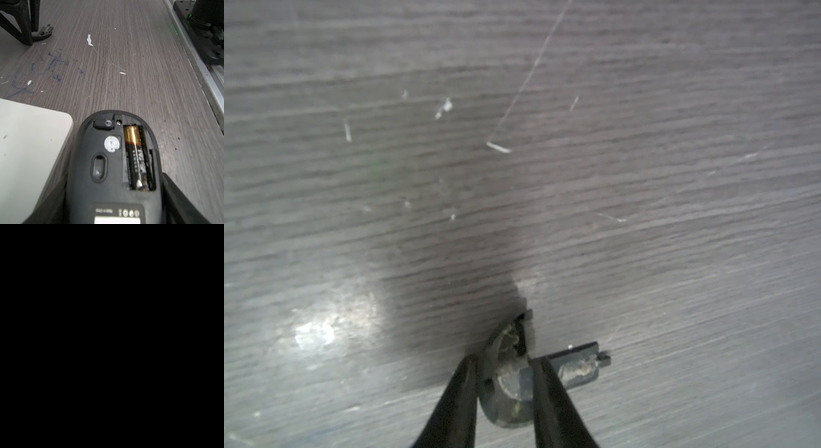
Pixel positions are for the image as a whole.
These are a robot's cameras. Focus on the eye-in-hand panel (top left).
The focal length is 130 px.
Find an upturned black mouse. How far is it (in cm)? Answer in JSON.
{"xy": [114, 166], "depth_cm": 7.6}
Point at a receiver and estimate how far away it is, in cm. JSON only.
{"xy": [42, 33], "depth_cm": 20.9}
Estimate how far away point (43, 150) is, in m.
0.11
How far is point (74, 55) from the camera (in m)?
0.19
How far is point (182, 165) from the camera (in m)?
0.11
